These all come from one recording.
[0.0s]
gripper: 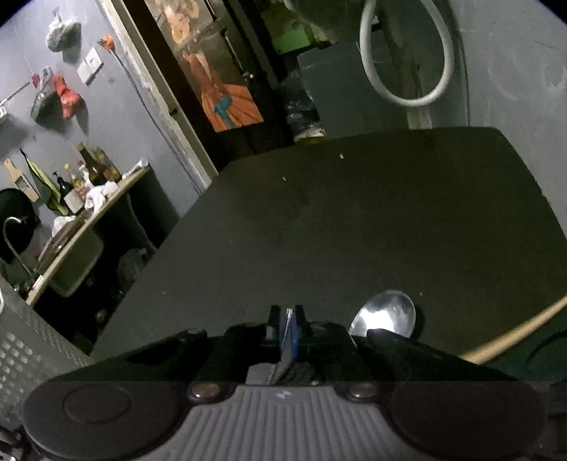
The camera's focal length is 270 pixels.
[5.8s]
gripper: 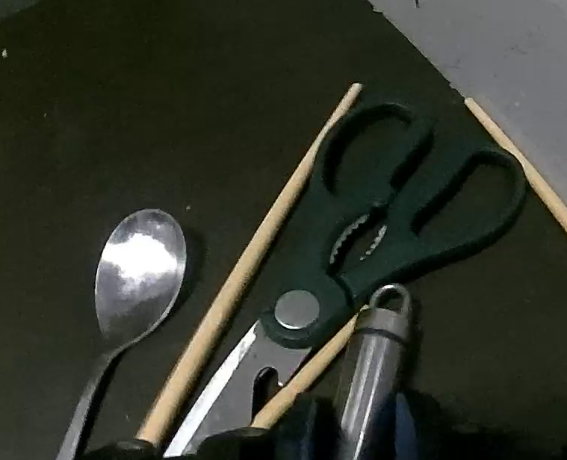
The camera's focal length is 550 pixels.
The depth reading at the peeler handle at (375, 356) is 0.139 m.
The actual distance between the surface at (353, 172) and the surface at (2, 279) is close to 0.159 m.
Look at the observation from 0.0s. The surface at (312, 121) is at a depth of 1.549 m.
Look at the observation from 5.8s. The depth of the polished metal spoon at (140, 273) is 0.198 m.
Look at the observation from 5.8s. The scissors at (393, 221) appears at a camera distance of 0.203 m.
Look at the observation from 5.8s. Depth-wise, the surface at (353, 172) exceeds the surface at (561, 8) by 0.059 m.
